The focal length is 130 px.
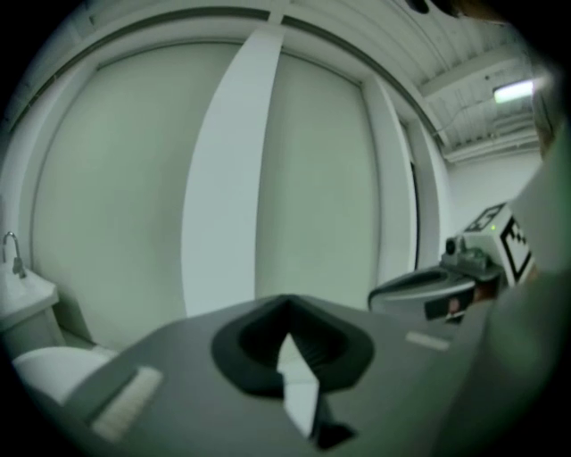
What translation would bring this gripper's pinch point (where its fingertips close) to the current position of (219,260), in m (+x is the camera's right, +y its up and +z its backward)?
(-0.183, -0.026, -0.213)

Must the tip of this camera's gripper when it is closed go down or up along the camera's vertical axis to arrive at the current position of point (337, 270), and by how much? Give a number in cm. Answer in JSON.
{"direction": "down", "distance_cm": 15.4}

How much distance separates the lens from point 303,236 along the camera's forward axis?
579 mm

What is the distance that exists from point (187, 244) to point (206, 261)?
0.065 m

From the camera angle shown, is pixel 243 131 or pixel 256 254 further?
pixel 256 254

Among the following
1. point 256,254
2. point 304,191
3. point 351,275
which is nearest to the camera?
point 256,254

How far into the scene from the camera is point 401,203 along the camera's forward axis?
2.098 feet

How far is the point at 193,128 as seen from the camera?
406 millimetres

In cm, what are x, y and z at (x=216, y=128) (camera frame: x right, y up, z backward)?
(-20.9, 30.0, -31.8)

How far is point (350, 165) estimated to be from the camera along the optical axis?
0.683 meters

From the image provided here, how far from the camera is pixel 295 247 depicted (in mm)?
567

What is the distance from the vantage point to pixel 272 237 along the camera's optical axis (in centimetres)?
53.6

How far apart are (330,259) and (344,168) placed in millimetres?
496

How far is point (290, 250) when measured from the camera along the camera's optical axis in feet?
1.832

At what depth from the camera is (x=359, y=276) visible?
687 mm

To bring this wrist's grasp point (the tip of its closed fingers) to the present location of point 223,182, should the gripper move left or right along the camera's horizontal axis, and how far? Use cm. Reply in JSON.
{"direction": "left", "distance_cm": 17.7}

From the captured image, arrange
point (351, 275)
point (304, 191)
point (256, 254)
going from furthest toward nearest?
1. point (351, 275)
2. point (304, 191)
3. point (256, 254)

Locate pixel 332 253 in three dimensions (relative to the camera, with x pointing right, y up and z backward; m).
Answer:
(0.221, -0.118, -0.626)

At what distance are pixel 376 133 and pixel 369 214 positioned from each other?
0.637 m

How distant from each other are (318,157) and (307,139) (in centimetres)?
10.9

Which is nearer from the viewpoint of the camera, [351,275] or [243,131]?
[243,131]

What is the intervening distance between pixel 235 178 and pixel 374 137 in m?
1.039

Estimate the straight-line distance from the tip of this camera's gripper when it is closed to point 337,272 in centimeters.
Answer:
60.4

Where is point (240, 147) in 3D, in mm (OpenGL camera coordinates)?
(-134, 239, -345)

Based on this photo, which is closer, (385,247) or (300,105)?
(300,105)

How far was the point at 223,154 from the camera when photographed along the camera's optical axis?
0.328m

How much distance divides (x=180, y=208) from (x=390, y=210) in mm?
1056
